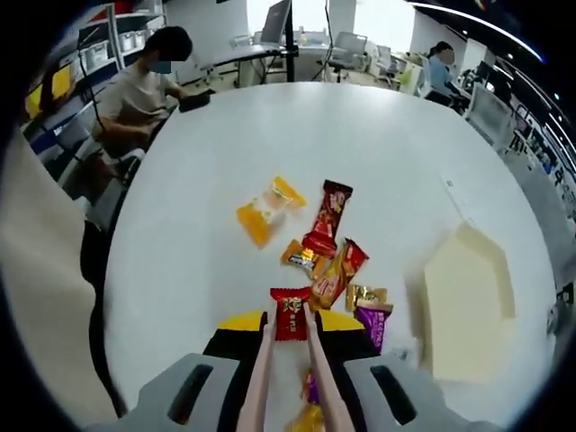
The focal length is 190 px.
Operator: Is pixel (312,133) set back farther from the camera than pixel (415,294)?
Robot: Yes
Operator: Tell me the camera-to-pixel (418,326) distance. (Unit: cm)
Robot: About 15cm
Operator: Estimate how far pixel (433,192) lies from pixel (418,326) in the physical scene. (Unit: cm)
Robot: About 21cm
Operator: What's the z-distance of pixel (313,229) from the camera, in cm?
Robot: About 20cm
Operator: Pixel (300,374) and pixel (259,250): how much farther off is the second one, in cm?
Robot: About 7cm
